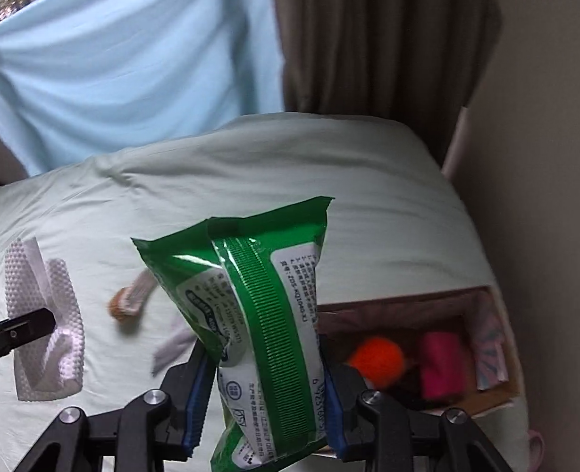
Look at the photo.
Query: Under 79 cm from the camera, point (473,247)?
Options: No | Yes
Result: Yes
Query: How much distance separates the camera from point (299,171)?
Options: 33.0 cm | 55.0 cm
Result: 55.0 cm
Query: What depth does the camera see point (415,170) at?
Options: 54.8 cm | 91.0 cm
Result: 54.8 cm
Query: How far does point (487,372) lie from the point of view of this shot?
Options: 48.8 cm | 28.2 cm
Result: 28.2 cm
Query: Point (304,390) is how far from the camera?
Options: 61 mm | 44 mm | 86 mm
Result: 86 mm
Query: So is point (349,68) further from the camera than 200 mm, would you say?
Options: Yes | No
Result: Yes
